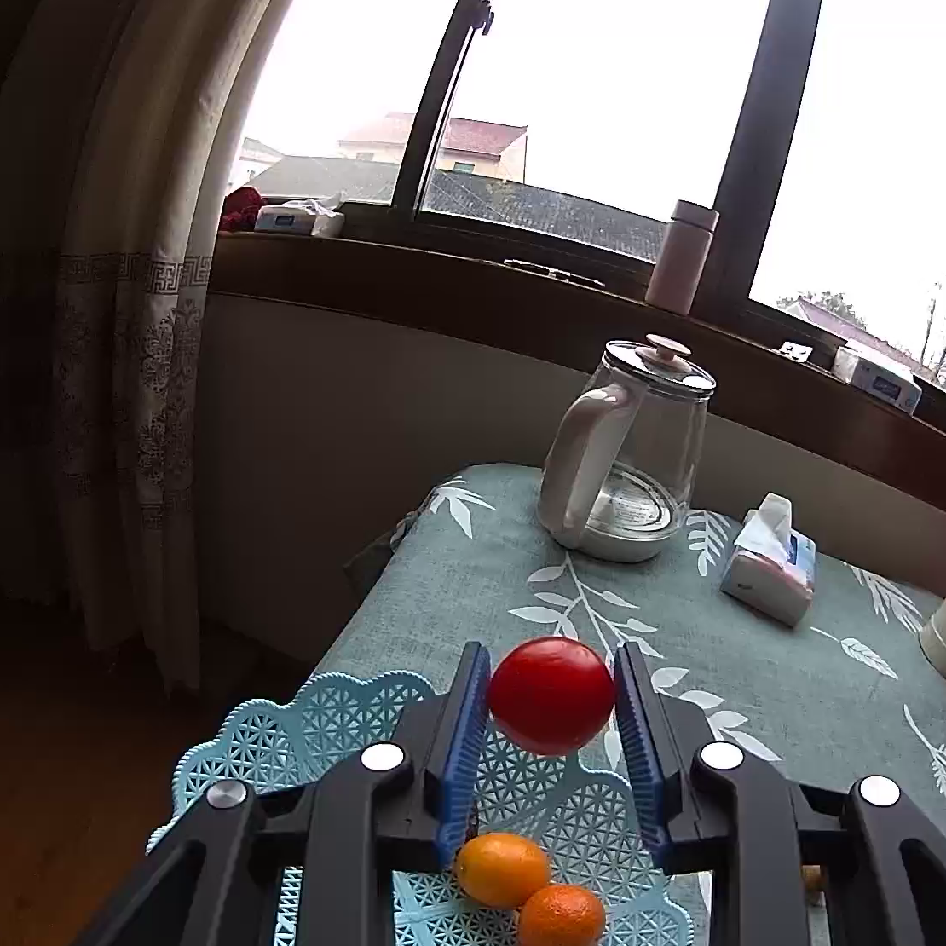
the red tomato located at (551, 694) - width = 2.8 cm
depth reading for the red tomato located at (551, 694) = 10.9 cm
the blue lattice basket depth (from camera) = 23.7 cm
